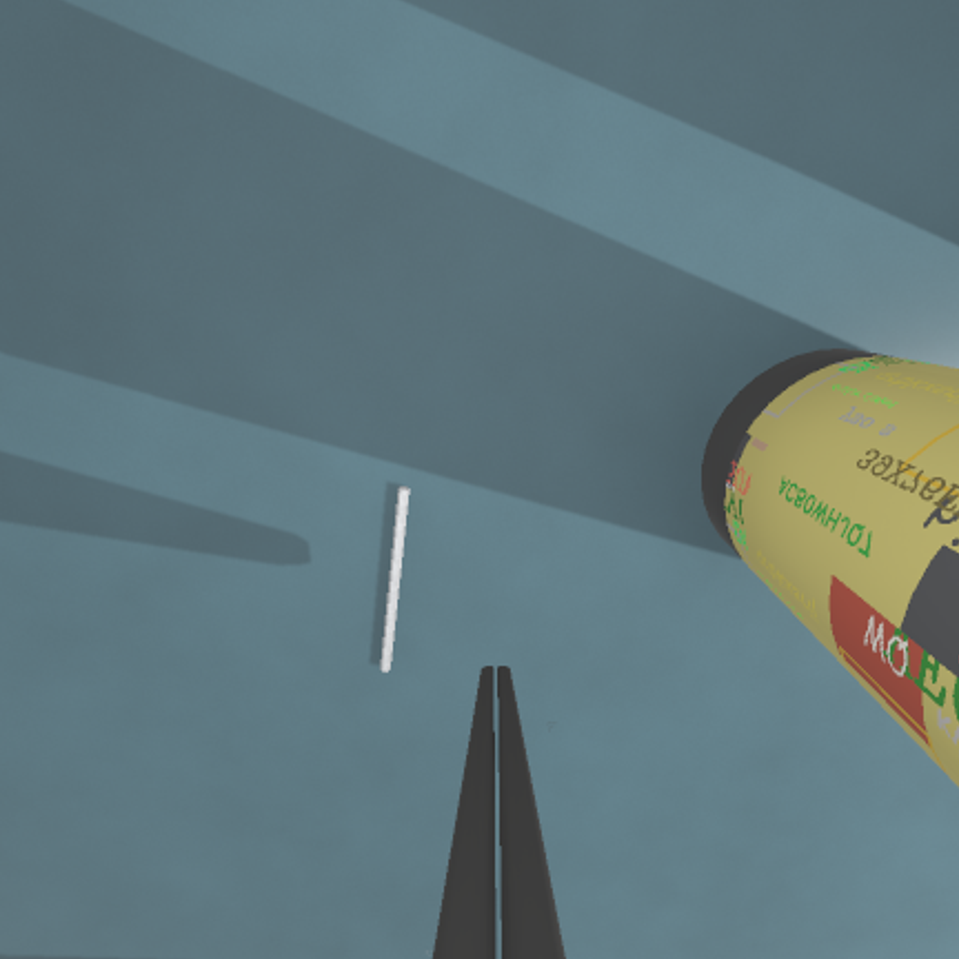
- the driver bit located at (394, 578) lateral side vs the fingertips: left
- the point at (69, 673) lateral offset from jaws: left 13 centimeters
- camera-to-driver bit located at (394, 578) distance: 15 centimeters
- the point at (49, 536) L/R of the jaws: left
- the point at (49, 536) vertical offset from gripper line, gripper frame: up 2 centimeters
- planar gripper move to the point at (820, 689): right 10 centimeters and down 4 centimeters
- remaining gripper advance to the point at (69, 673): 3 centimeters
